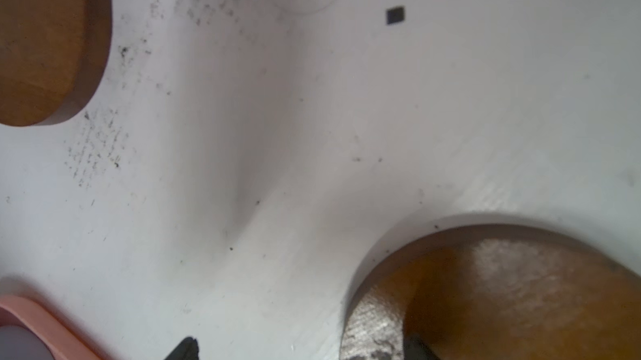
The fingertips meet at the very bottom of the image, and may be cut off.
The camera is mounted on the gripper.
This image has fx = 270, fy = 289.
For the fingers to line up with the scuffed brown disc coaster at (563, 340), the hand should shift 8 cm right.
